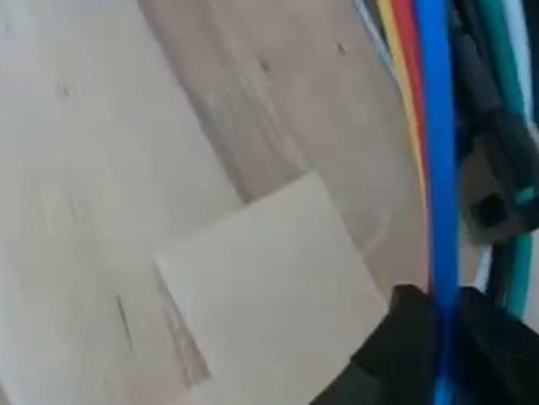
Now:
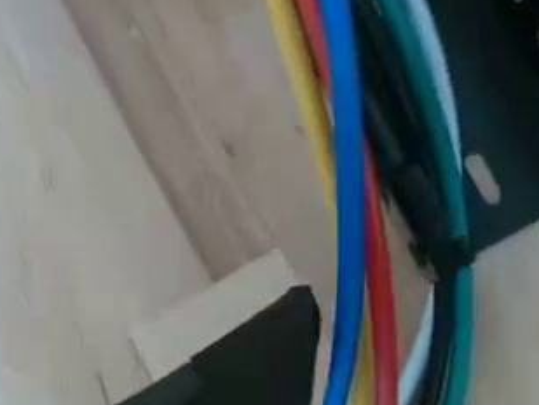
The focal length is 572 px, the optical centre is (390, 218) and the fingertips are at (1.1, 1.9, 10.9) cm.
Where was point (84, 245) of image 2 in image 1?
[104, 161]
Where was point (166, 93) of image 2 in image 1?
[199, 5]
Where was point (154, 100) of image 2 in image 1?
[185, 12]
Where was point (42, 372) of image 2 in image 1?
[54, 296]
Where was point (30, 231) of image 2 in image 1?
[44, 145]
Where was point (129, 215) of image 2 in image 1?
[155, 131]
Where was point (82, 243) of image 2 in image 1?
[102, 159]
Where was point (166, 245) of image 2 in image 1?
[194, 164]
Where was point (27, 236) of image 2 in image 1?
[39, 150]
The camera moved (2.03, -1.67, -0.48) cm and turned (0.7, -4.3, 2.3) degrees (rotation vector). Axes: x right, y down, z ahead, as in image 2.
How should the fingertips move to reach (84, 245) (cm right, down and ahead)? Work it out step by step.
Same point in image 1: (104, 161)
Lens distortion: small
Without the rotation = (104, 161) rotated by (-0.7, 4.3, -2.3) degrees = (154, 180)
Disparity in x = 154 - 84 = 70 px
Pixels from centre = 154 - 390 = -236 px
Depth = (focal length * move right - pixels from centre * move ahead) / disparity = (572 * 2.03 - (-236) * (-0.48)) / 70 = (1161.16 - 113.28) / 70 = 1047.88 / 70 = 15.0 cm
Right of the camera = (x - centre x) * depth / focal length = (84 - 390) * 15.0 / 572 = -8.0 cm
Down from the camera = (y - centre y) * depth / focal length = (245 - 218) * 15.0 / 572 = 0.7 cm
From the fingertips = (right, down, depth) - fingertips = (-8.0, 0.7, 15.0) - (1.1, 1.9, 10.9) = (-9.1, -1.2, 4.1) cm
Between the fingers? no
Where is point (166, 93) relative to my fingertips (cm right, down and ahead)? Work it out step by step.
Same point in image 1: (199, 5)
Lens distortion: small
Without the rotation = (199, 5) rotated by (-0.7, 4.3, -2.3) degrees = (238, 24)
Disparity in x = 238 - 166 = 72 px
Pixels from centre = 238 - 390 = -152 px
Depth = (focal length * move right - pixels from centre * move ahead) / disparity = (572 * 2.03 - (-152) * (-0.48)) / 72 = (1161.16 - 72.96) / 72 = 1088.2 / 72 = 15.1 cm
Right of the camera = (x - centre x) * depth / focal length = (166 - 390) * 15.1 / 572 = -5.9 cm
Down from the camera = (y - centre y) * depth / focal length = (93 - 218) * 15.1 / 572 = -3.3 cm
From the fingertips = (right, down, depth) - fingertips = (-5.9, -3.3, 15.1) - (1.1, 1.9, 10.9) = (-7.0, -5.2, 4.2) cm
Between the fingers? no
